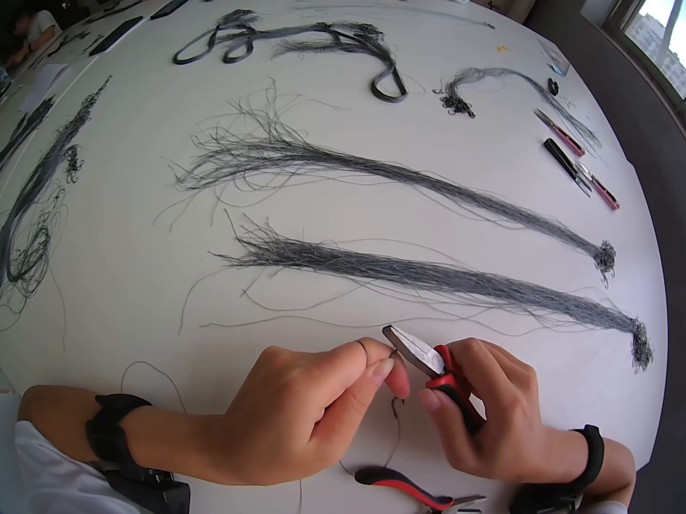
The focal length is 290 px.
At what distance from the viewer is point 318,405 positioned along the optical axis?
10.9 centimetres

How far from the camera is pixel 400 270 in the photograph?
0.211 metres

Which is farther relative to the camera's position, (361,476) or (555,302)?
(555,302)

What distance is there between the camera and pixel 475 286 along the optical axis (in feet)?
0.708

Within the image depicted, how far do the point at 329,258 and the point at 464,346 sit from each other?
0.370 ft

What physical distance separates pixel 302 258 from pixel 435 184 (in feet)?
0.447

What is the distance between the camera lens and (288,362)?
12.2 centimetres

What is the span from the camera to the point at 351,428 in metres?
0.115

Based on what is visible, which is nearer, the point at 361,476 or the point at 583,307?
the point at 361,476

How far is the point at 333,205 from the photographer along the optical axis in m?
0.227

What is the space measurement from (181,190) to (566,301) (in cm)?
38.3

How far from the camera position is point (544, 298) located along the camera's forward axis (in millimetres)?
217

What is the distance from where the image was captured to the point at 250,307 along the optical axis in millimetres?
195

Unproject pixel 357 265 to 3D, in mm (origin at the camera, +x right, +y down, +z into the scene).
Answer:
(11, 6, 207)

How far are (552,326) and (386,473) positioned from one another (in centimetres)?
20.0

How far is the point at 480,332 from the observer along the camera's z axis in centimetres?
20.3

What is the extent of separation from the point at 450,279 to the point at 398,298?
0.149 feet

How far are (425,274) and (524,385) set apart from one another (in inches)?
4.48

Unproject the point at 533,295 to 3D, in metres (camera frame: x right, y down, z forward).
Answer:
(0.173, 0.036, 0.215)

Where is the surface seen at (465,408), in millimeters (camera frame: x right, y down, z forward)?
(69, 86, 133)
